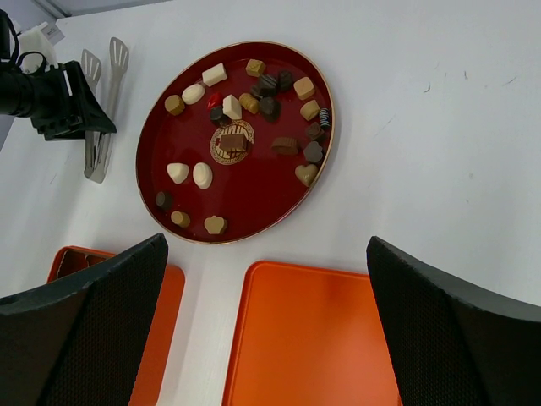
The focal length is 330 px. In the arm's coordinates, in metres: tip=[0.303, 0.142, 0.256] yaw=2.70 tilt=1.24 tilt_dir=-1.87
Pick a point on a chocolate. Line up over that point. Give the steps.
Chocolate: pixel (269, 106)
Where the gripper would land: (351, 288)
Offset right in the picture: about -0.088 m
Offset up in the picture: about 0.237 m
Picture right, in the arm's axes = (cos(yaw), sin(yaw)) = (cos(2.70), sin(2.70)) = (-0.904, 0.427)
Picture up, in the arm's axes = (-sin(yaw), cos(yaw)) = (-0.427, -0.904)
Move = offset right * picture right + offset up * picture up = -0.088 * (-0.904, 0.427) + 0.237 * (-0.427, -0.904) = (-0.022, -0.252) m
New position = tip + move = (0.303, 0.142) + (-0.022, -0.252) = (0.281, -0.110) m
Length of the move = sqrt((-0.022)^2 + (-0.252)^2) = 0.253 m
Lined up before the move (within 0.02 m)? 0.253 >= 0.02, so no
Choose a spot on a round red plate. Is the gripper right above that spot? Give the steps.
Round red plate: pixel (252, 192)
Where the gripper would land: (351, 288)
Offset right in the picture: about -0.118 m
Offset up in the picture: about 0.124 m
Picture right, in the arm's axes = (cos(yaw), sin(yaw)) = (cos(2.70), sin(2.70)) = (-0.904, 0.427)
Picture up, in the arm's axes = (-sin(yaw), cos(yaw)) = (-0.427, -0.904)
Move = offset right * picture right + offset up * picture up = -0.118 * (-0.904, 0.427) + 0.124 * (-0.427, -0.904) = (0.054, -0.162) m
New position = tip + move = (0.303, 0.142) + (0.054, -0.162) = (0.357, -0.020) m
Length of the move = sqrt(0.054^2 + (-0.162)^2) = 0.171 m
Lined up (within 0.02 m)? 0.171 >= 0.02, so no
